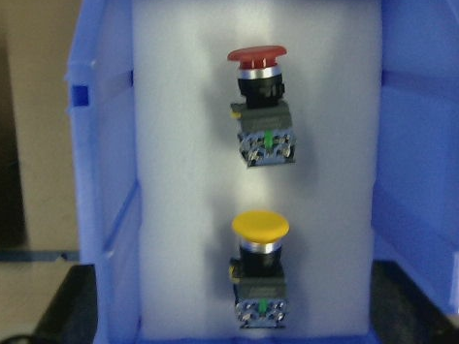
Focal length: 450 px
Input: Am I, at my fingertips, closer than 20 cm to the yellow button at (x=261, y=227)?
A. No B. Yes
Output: B.
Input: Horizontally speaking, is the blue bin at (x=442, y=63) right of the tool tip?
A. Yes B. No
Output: A.
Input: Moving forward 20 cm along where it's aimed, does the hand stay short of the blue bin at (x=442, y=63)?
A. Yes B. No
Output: B.
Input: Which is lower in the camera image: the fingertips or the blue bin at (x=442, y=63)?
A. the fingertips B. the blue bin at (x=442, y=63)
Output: A.
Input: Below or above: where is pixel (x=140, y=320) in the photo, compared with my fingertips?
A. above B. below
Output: B.
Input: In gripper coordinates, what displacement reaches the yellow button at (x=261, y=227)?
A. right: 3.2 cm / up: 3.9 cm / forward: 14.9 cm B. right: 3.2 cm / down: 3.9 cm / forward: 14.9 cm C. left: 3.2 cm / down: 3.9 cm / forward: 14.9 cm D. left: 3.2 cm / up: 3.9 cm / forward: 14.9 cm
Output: B.
